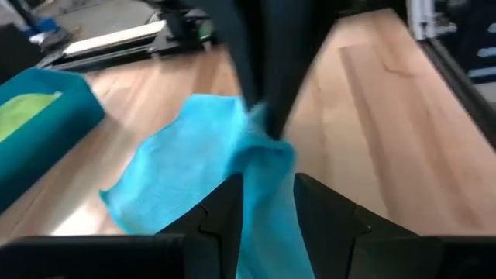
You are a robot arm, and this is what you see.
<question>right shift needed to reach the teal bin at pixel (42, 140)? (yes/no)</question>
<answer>no</answer>
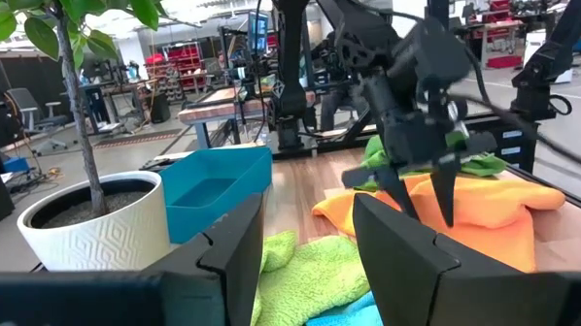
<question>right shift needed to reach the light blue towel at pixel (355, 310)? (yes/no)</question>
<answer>yes</answer>
